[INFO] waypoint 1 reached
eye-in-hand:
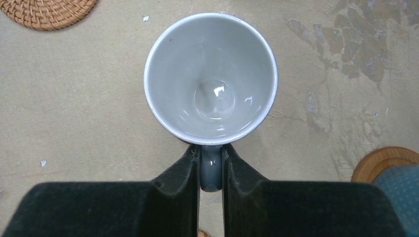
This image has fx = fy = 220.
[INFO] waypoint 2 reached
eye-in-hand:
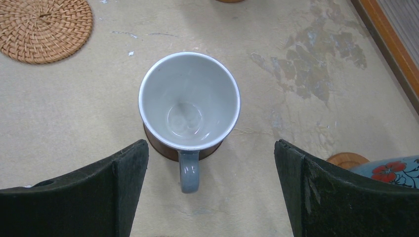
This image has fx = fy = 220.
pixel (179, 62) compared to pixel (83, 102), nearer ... pixel (179, 62)
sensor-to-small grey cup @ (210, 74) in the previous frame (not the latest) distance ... 6.1 inches
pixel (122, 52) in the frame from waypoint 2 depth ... 9.4 inches
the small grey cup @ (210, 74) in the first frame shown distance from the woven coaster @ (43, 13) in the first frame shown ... 6.7 inches
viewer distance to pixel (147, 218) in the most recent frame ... 8.3 inches
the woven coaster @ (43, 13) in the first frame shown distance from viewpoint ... 7.6 inches
